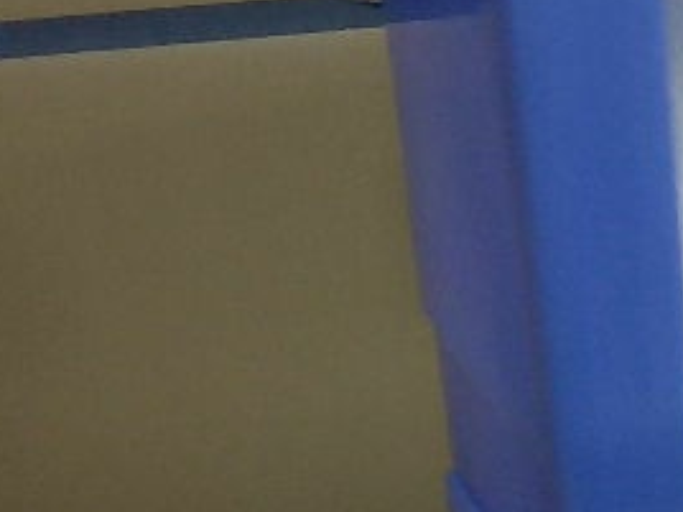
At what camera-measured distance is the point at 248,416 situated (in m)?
0.350

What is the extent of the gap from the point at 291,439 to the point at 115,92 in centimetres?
11.0

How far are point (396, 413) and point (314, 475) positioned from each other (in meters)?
0.030

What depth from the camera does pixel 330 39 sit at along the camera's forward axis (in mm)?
328

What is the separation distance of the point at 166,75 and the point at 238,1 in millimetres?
28

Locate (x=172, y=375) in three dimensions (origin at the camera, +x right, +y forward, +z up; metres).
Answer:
(-0.048, 0.350, -0.034)

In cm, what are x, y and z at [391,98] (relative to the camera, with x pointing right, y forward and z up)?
(1.4, 32.8, 4.4)

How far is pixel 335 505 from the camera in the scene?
0.351m

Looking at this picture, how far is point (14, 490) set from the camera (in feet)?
1.185

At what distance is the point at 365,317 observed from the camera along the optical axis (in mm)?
340

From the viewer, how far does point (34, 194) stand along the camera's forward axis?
345 mm

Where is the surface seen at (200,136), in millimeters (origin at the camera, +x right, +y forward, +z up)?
(-39, 337, 33)

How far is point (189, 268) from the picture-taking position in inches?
13.54

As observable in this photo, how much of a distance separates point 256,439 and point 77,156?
0.094 metres

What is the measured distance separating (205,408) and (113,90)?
9.4cm

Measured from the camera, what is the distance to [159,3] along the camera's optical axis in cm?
33.2

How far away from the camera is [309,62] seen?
0.330 meters
